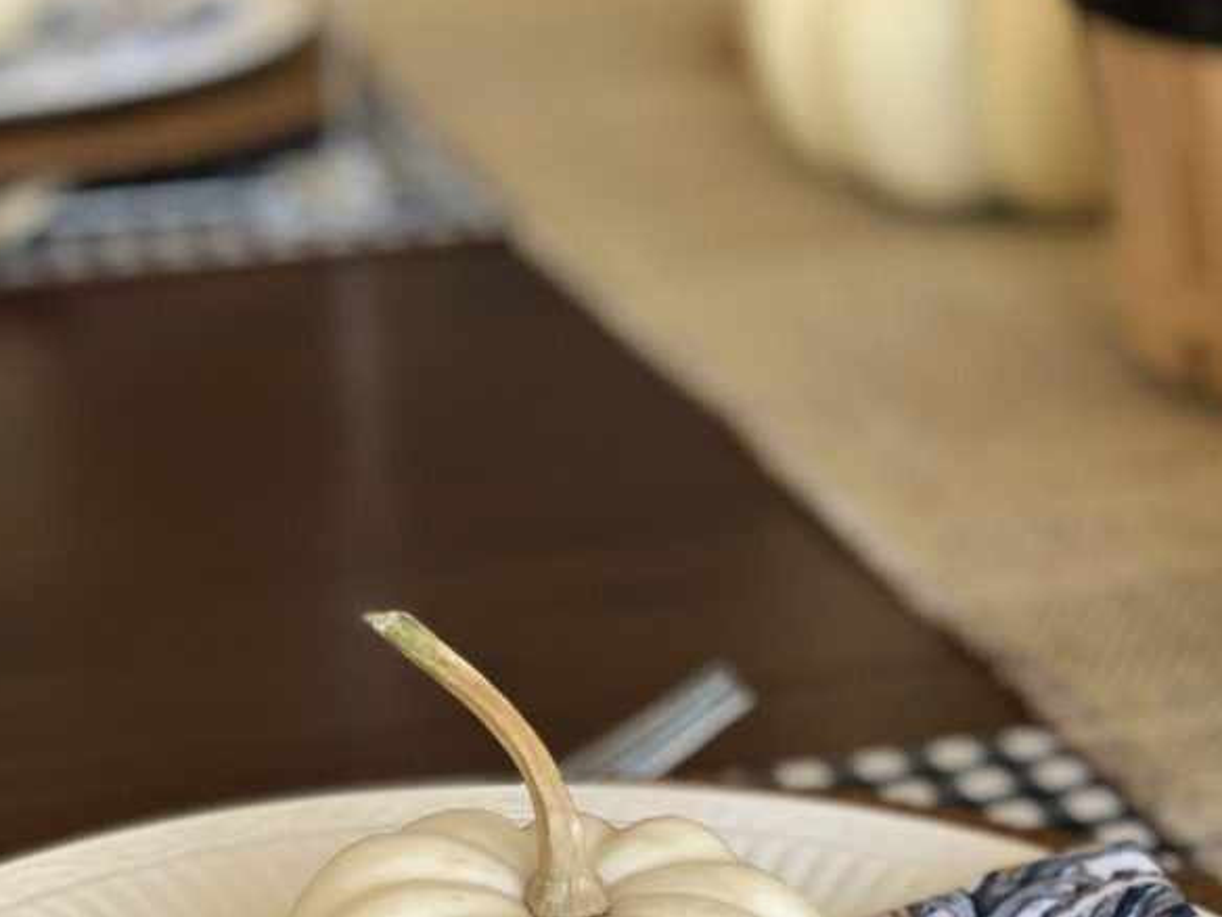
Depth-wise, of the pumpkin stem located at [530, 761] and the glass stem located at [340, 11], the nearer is the pumpkin stem.
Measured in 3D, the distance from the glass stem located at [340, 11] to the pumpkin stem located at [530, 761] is 73 centimeters.
